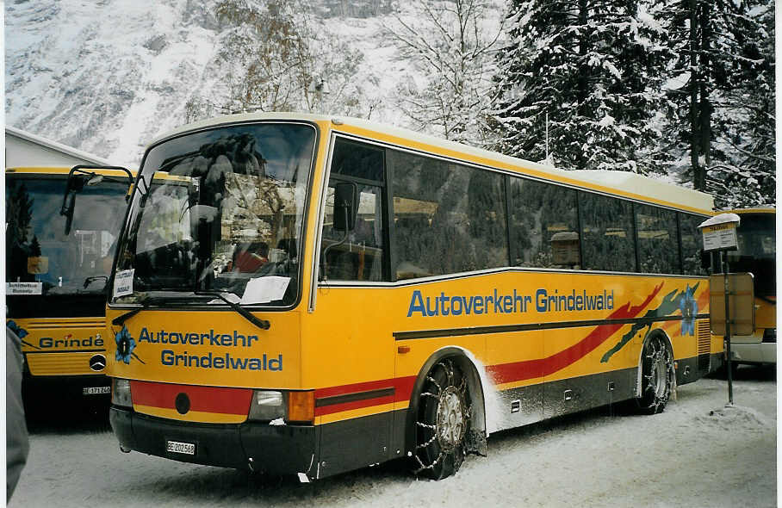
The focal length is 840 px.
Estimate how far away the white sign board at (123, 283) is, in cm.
649.6
